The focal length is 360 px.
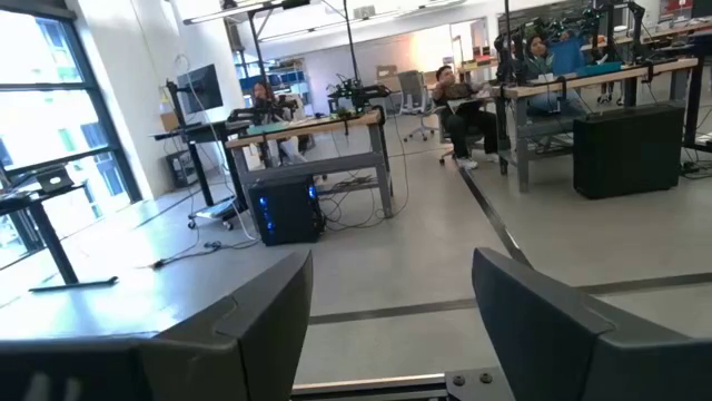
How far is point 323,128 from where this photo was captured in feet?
8.09

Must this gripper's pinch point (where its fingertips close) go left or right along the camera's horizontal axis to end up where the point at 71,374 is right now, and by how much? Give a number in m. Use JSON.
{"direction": "left", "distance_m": 0.040}

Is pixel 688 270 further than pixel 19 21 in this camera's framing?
No

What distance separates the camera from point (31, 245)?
3.31 metres

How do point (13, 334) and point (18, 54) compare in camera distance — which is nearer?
point (13, 334)

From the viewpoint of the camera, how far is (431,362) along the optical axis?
1.37 metres

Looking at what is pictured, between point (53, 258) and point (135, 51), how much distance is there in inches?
113.07

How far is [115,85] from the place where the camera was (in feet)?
13.31

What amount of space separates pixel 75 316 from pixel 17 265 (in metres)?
1.58

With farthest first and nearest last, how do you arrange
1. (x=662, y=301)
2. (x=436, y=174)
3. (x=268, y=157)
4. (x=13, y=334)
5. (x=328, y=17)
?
1. (x=328, y=17)
2. (x=436, y=174)
3. (x=268, y=157)
4. (x=13, y=334)
5. (x=662, y=301)

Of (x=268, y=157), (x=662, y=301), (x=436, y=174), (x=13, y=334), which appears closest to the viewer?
(x=662, y=301)

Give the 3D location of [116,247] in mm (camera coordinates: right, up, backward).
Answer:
(-2169, -410, -3199)

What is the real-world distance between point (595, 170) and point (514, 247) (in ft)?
2.91

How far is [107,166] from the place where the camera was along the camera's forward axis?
4261 millimetres

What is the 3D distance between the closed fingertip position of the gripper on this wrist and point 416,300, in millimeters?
1733

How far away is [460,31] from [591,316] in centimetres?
490.4

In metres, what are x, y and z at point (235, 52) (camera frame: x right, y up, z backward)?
(-1.736, 2.077, -5.033)

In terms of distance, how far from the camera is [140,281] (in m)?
2.51

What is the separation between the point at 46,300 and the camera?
2.46m

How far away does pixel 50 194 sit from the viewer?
223.2cm

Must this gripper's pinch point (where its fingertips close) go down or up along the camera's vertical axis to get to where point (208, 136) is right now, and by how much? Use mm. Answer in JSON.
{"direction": "up", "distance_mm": 596}

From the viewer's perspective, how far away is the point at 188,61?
186.55 inches

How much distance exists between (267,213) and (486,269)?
2694 mm

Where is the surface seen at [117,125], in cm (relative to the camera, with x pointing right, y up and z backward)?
(-284.6, 89.7, -421.4)

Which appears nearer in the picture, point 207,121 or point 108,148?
point 207,121

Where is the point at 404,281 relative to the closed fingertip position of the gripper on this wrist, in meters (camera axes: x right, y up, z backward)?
(0.229, -0.406, -1.829)

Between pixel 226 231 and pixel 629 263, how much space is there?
2867mm
